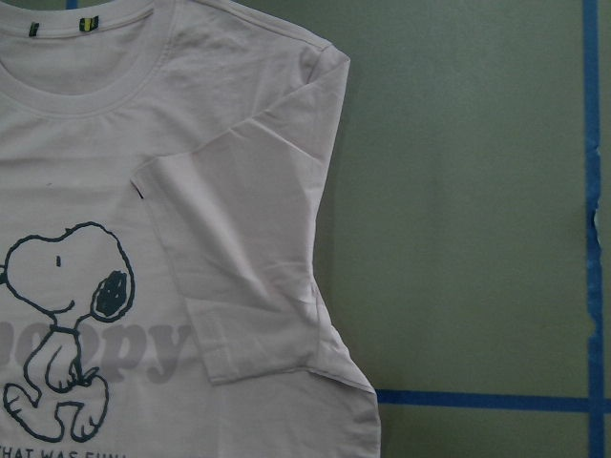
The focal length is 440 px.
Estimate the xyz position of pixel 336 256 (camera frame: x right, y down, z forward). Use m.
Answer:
(0.022, 0.021, 0.325)

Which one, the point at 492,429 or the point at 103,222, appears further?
the point at 103,222

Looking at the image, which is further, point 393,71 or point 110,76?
point 110,76

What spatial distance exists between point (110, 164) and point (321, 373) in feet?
0.756

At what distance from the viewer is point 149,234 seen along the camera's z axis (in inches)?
13.51

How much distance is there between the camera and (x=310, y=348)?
313 mm

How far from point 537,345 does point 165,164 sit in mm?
302

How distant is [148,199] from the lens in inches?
13.59

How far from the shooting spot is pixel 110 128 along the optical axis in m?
0.355

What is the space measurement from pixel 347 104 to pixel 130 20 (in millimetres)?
193

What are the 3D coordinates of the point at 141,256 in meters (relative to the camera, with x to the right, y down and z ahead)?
(-0.128, 0.022, 0.343)

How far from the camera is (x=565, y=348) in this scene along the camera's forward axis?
0.300 metres

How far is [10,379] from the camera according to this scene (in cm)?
34.7

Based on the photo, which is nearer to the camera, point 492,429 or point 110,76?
point 492,429

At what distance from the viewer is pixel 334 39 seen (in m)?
0.337

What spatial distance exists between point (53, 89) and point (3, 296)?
174mm

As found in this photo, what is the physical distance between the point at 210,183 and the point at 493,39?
0.235 m

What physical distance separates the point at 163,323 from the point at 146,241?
65mm

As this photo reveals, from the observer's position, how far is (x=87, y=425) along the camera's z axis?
33.8 cm

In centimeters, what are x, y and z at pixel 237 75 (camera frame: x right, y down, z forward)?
(-5.4, -11.8, 34.4)

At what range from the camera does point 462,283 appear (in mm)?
312
